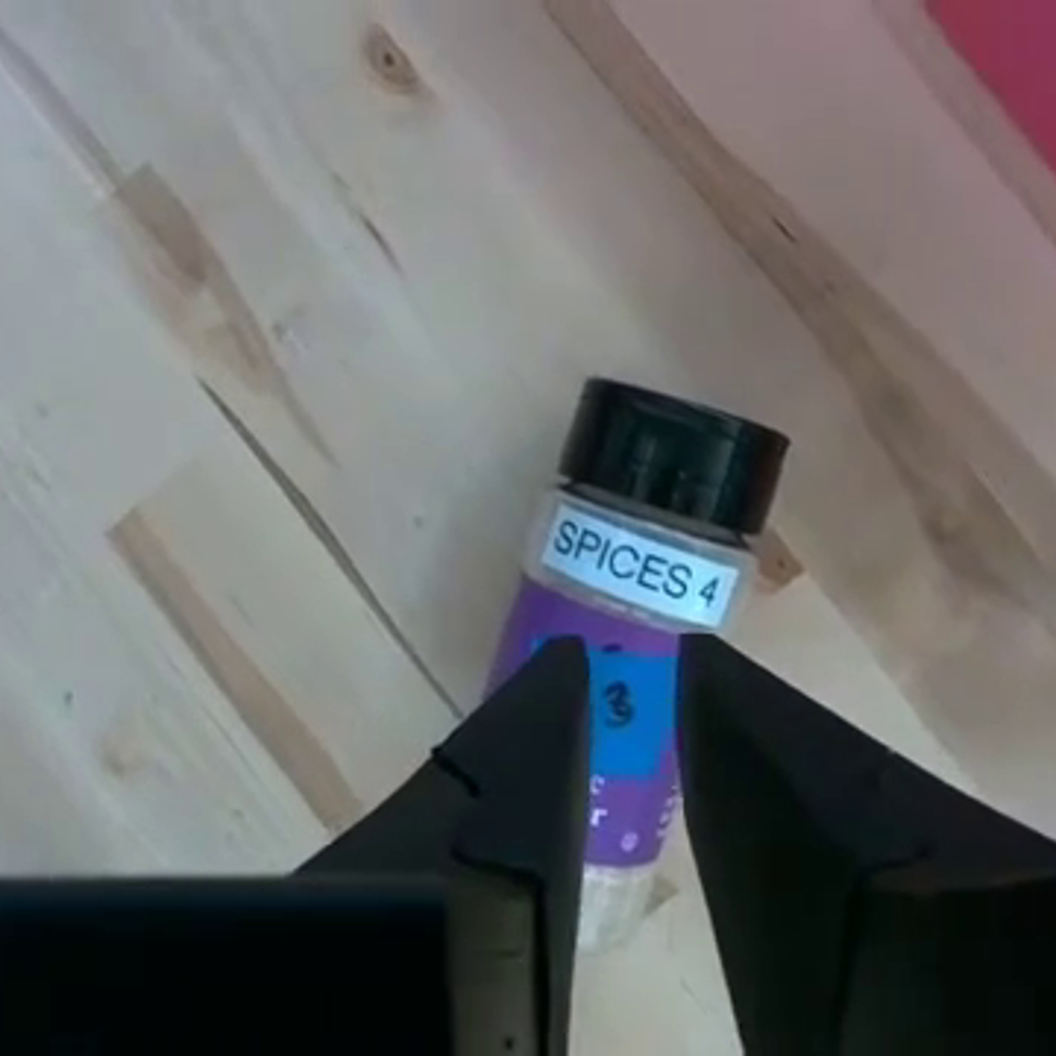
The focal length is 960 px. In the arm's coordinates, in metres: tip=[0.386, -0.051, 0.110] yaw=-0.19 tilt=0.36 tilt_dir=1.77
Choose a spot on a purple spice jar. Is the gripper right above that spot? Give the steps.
Purple spice jar: at (635, 635)
Spot straight below the gripper: (672, 616)
Gap right in the picture ≈ -0.007 m
Gap up in the picture ≈ -0.003 m
Picture right, in the arm's axes = (cos(yaw), sin(yaw)) = (cos(-0.19), sin(-0.19)) = (0.982, -0.189)
Picture up, in the arm's axes = (-sin(yaw), cos(yaw)) = (0.189, 0.982)
Move = gap right · picture right + gap up · picture up = -0.007 · (0.982, -0.189) + (-0.003) · (0.189, 0.982) = (-0.007, -0.002) m
Target = tip + move = (0.386, -0.051) + (-0.007, -0.002) = (0.379, -0.053) m
Length of the move = √((-0.007)² + (-0.002)²) = 0.007 m
Lined up (within 0.02 m)? 0.007 < 0.02, so yes
